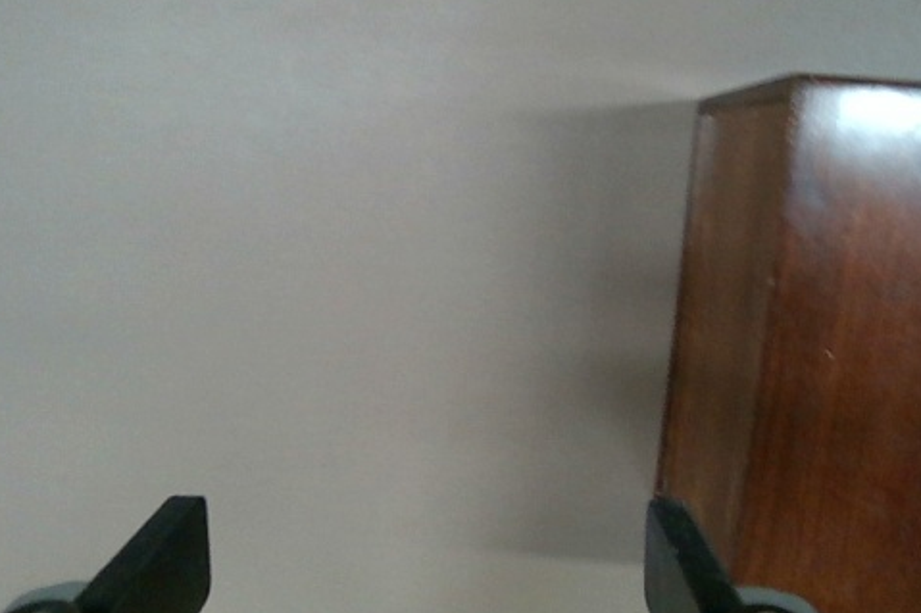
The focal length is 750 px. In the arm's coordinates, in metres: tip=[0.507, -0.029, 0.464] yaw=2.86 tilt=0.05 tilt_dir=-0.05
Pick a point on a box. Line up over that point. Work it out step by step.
Box: pixel (891, 366)
Going straight down, the gripper lands at: (489, 276)
Error right in the image ≈ 0.229 m
Error up in the image ≈ -0.029 m
Image right, in the arm's axes = (cos(yaw), sin(yaw)) = (cos(2.86), sin(2.86)) = (-0.961, 0.278)
Image up, in the arm's axes = (-sin(yaw), cos(yaw)) = (-0.278, -0.961)
Move = error right × image right + error up × image up = 0.229 × (-0.961, 0.278) + (-0.029) × (-0.278, -0.961) = (-0.212, 0.092) m
Target = tip + move = (0.507, -0.029) + (-0.212, 0.092) = (0.295, 0.063) m
Distance to move = √((-0.212)² + 0.092²) = 0.231 m
Lined up before moving (within 0.02 m)? 0.231 ≥ 0.02, so no
